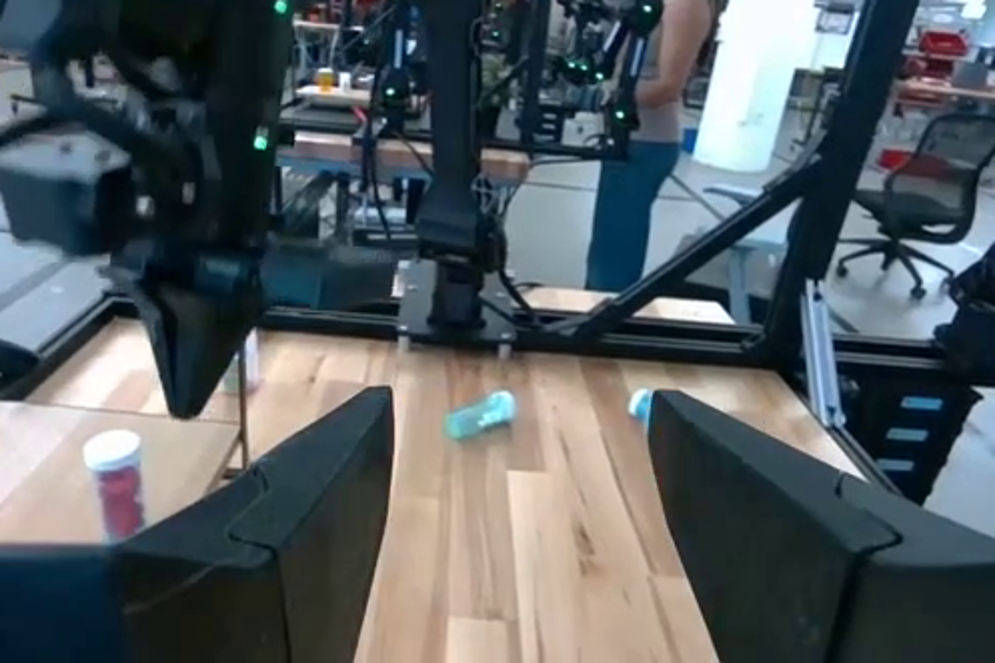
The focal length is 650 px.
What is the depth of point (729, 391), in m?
0.666
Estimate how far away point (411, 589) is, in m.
0.404
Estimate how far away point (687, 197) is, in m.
3.995
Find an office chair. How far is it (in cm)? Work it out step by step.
Position in the image: (929, 167)
Opposite edges: (887, 269), (957, 110)
Apparent span = sqrt((957 - 887)^2 + (269 - 110)^2) = 174 px
True span: about 85.7 cm
Distance from the camera = focal length * true span / apparent span = 650 * 85.7 / 174 = 320.1 cm
